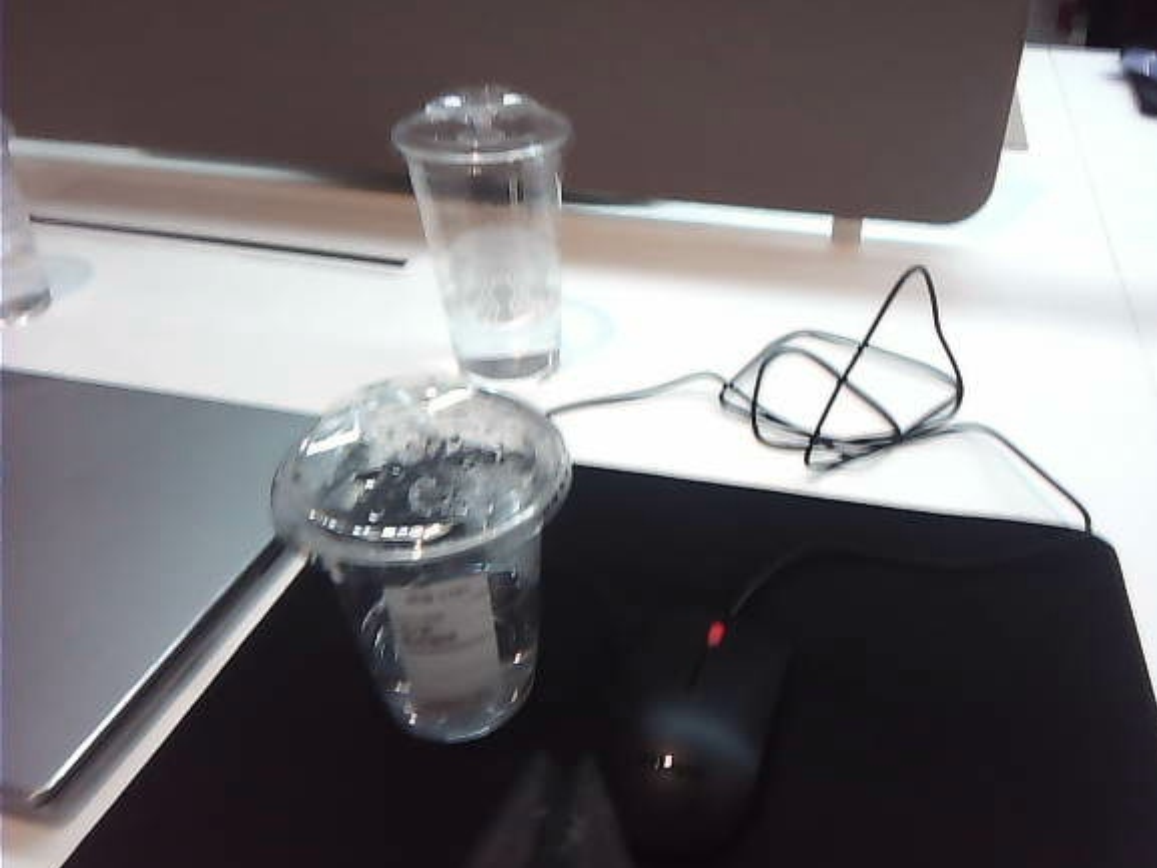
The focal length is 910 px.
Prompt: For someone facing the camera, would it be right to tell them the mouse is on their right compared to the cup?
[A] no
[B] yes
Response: [A]

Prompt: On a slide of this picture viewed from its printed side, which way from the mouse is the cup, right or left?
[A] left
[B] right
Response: [A]

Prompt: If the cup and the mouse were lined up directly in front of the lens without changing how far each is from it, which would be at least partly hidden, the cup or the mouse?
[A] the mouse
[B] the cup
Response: [B]

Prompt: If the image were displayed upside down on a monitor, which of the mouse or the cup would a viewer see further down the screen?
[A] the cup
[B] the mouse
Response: [A]

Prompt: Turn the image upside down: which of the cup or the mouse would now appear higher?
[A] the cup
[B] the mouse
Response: [B]

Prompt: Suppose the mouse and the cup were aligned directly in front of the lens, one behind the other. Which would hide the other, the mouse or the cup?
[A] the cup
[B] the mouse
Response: [B]

